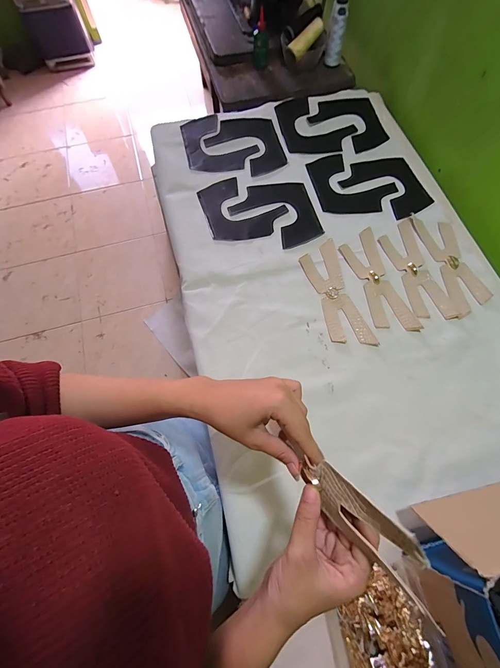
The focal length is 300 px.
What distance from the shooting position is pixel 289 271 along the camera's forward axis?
0.60 metres

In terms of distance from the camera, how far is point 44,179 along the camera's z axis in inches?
66.45

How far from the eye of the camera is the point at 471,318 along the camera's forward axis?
54.4 cm

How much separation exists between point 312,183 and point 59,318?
4.065ft

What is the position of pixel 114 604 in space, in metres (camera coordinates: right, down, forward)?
(-0.071, 0.143, 0.157)

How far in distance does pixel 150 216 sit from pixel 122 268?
0.36 metres

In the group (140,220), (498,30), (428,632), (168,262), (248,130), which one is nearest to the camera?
(428,632)

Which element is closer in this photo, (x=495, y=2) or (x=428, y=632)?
(x=428, y=632)

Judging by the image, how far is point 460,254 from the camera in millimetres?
597

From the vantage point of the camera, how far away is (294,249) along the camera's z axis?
619 millimetres

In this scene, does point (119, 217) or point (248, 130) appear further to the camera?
point (119, 217)

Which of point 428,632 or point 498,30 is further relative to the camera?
point 498,30

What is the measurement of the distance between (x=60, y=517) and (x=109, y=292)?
1385mm

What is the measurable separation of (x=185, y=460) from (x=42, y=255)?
153.6 cm

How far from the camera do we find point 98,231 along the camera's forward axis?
1.53 m

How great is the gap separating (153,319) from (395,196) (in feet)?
3.50

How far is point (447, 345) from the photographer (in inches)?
20.79

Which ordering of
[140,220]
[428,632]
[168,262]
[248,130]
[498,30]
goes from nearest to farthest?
[428,632]
[498,30]
[248,130]
[168,262]
[140,220]

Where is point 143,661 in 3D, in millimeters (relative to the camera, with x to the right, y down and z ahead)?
(-56, 171, 155)

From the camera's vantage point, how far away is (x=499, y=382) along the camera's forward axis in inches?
19.51

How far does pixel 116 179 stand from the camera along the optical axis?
165.7 cm

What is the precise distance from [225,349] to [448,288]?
1.457 ft

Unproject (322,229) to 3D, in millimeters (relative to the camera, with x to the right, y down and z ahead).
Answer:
(155, -221, 630)
